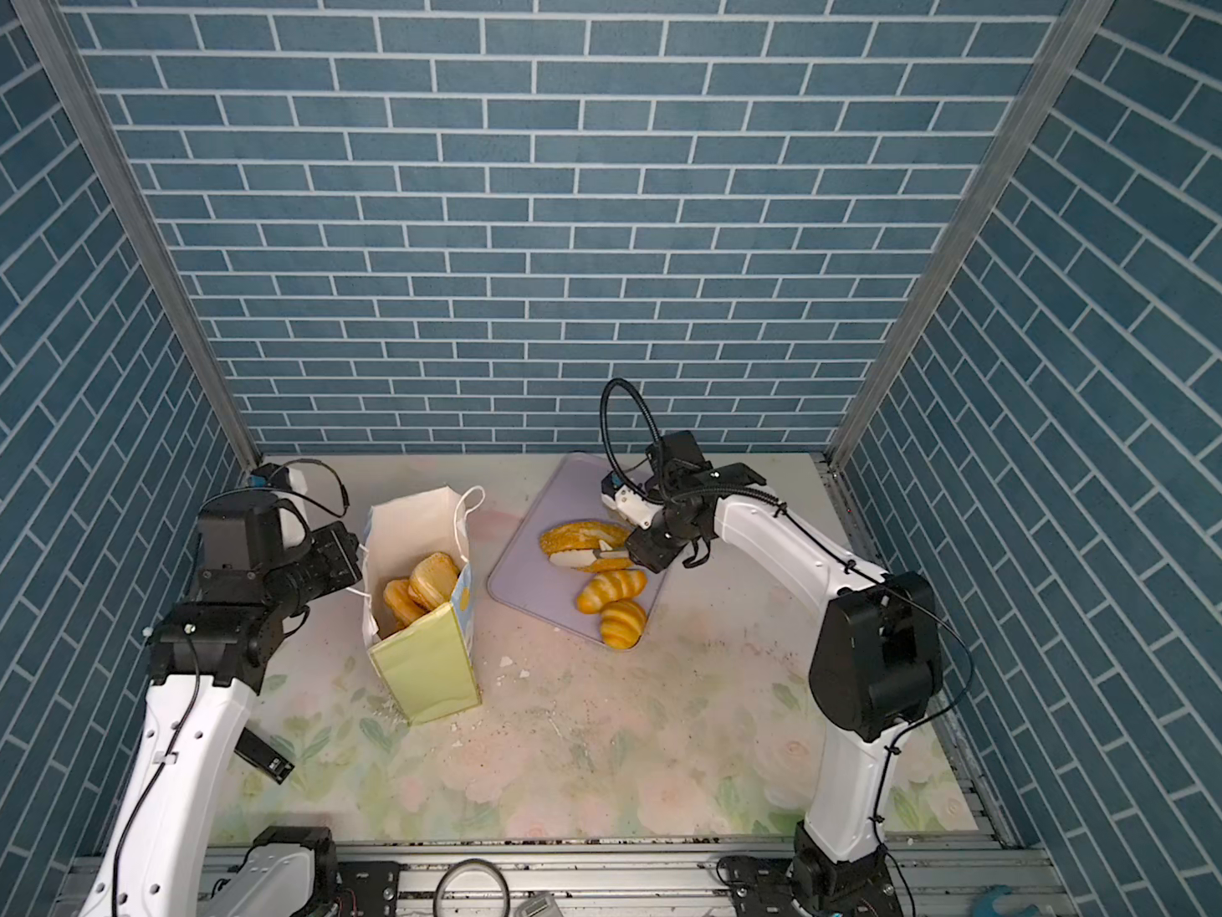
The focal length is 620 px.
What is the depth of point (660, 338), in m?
1.076
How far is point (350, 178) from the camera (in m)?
0.875
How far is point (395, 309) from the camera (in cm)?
103.1
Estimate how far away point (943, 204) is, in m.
0.906
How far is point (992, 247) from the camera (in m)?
0.886
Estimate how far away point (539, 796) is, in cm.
82.8
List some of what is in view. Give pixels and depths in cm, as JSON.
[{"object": "twisted ring bread", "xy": [401, 607], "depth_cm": 83.4}, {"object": "paper bag with floral sides", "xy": [416, 564], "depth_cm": 85.0}, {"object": "triangular toast bread", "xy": [432, 584], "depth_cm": 82.3}, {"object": "striped croissant roll", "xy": [599, 590], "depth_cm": 100.3}, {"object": "striped round roll", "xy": [622, 622], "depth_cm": 95.1}, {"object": "aluminium base rail", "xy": [636, 915], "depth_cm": 74.0}]
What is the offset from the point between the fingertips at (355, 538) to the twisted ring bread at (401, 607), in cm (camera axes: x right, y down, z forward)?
3.7, 9.7, 9.4
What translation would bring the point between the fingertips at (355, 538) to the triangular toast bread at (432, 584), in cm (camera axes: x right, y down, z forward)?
8.0, 6.5, 8.4
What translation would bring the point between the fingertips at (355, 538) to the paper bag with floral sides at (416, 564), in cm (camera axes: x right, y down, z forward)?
5.6, 4.1, 11.0
